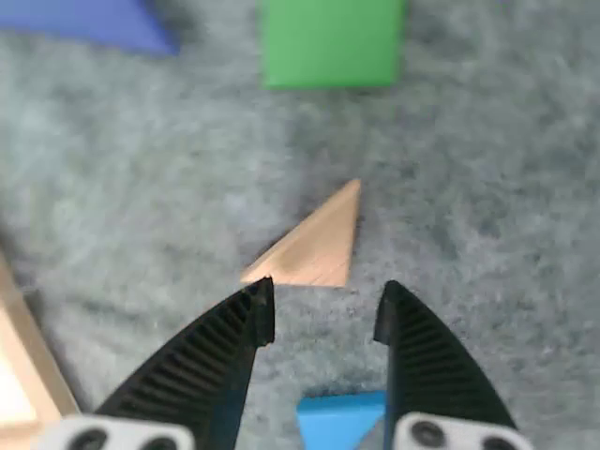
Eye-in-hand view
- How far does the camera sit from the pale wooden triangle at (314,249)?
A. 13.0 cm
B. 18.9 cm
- A.
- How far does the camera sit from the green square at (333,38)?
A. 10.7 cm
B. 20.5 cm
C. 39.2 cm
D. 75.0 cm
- A.
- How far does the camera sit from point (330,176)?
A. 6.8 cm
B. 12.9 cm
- B.
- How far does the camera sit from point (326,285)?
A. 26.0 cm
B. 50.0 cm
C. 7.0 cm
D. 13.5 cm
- D.
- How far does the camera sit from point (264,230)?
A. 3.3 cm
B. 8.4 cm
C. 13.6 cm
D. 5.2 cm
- C.
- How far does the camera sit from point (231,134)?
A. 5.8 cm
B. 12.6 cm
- B.
